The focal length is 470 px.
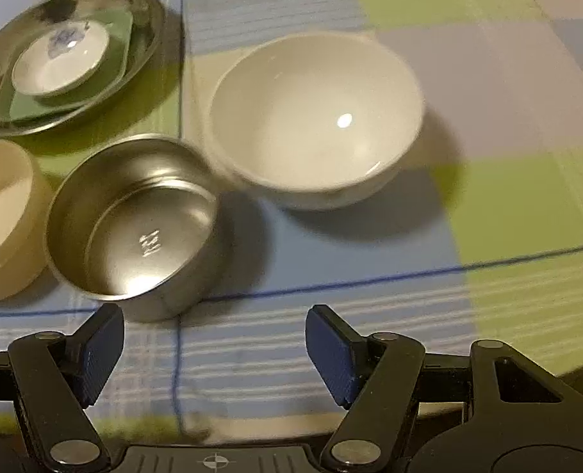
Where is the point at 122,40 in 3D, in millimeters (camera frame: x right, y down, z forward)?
(-154, -184, 400)

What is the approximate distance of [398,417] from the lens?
0.231 ft

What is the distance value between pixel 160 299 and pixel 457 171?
203 mm

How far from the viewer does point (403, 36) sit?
1.201 feet

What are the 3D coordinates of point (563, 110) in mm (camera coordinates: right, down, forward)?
(211, -89, 314)

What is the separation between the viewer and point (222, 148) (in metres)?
0.26

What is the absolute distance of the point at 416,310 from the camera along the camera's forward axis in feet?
0.87

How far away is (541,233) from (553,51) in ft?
0.59

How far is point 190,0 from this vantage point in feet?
1.39

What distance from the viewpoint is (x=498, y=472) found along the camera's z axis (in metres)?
0.06

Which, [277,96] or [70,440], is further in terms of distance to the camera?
[277,96]

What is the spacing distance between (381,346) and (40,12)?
1.612ft

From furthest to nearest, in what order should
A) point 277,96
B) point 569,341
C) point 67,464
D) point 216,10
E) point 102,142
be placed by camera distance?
point 216,10, point 102,142, point 277,96, point 569,341, point 67,464

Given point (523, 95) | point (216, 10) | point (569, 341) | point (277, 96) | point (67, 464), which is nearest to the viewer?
point (67, 464)

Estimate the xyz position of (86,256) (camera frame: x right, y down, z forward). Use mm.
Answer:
(-135, 15, 299)

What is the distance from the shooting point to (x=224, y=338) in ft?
0.88

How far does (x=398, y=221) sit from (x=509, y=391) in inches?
8.34

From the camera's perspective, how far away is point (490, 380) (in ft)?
0.26

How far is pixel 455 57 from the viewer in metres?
0.35

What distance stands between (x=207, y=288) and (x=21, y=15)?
0.38 metres

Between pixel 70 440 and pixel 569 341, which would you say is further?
pixel 569 341

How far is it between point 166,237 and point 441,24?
287 millimetres
